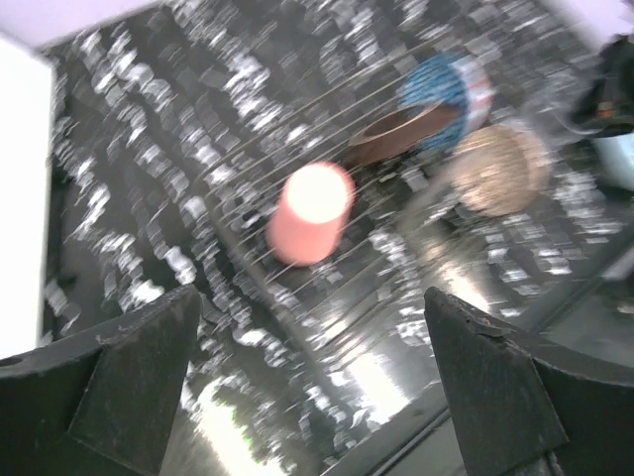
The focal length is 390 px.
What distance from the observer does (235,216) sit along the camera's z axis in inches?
20.54

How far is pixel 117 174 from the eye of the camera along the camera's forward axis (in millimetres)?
520

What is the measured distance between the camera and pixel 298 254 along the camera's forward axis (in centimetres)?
45.7

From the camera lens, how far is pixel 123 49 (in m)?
0.581

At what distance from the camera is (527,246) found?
1.837 feet

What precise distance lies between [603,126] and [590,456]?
530 millimetres

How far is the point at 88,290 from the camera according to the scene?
1.547ft

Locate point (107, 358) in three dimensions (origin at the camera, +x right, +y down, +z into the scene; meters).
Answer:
(-0.045, 0.025, 0.081)

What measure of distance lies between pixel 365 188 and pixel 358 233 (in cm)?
6.9

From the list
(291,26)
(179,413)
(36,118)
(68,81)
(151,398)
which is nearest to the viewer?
(151,398)

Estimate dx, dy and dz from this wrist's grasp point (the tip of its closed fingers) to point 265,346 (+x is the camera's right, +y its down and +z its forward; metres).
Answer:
(-0.063, 0.110, 0.327)

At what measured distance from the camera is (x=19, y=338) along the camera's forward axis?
41.4 cm

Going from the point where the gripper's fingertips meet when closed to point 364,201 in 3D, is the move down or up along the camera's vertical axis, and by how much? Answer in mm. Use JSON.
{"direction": "up", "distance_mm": 76}

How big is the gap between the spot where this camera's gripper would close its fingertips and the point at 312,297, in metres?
0.356

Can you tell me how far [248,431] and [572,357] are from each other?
436mm

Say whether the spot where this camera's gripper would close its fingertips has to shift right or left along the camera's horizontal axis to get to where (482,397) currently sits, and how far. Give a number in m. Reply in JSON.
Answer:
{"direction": "right", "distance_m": 0.044}

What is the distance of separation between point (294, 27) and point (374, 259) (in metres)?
0.407

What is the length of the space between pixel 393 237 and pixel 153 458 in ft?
1.522

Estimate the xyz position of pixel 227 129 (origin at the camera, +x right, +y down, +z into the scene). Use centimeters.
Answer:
(-13.2, -16.3, 55.9)

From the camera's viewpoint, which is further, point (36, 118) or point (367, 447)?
point (36, 118)

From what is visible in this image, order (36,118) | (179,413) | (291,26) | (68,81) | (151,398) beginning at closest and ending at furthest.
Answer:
(151,398) → (179,413) → (36,118) → (68,81) → (291,26)

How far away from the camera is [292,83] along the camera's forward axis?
23.48 inches

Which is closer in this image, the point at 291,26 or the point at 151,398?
the point at 151,398

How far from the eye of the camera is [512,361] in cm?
8.4

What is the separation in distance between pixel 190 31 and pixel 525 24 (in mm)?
589

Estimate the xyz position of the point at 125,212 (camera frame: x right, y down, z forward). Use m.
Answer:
(-0.254, -0.038, 0.506)

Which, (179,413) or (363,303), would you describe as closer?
(179,413)
